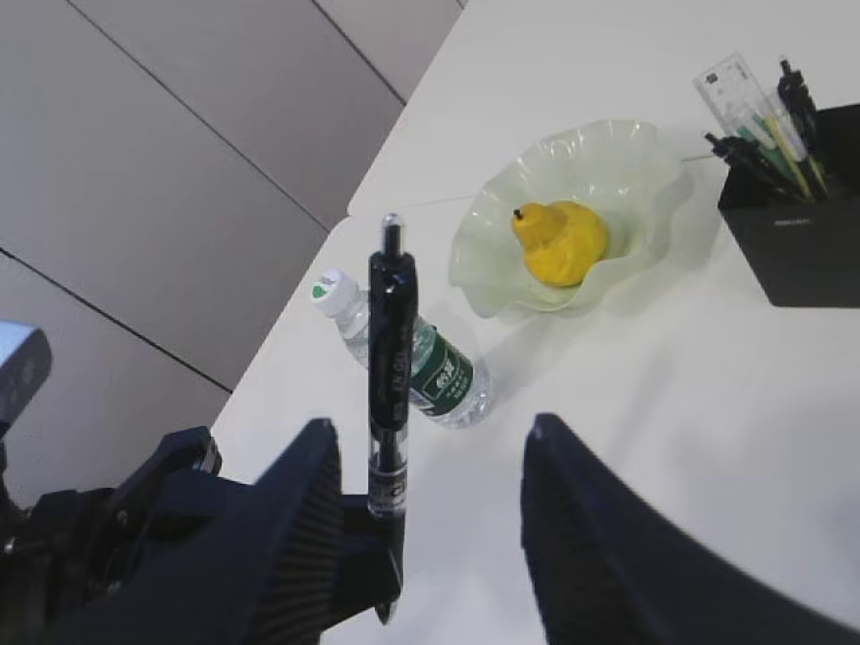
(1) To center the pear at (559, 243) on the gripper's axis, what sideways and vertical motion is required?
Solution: right 118 mm, then down 113 mm
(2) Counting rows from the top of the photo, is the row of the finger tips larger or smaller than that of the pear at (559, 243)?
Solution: larger
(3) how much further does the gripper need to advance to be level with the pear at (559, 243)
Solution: 411 mm
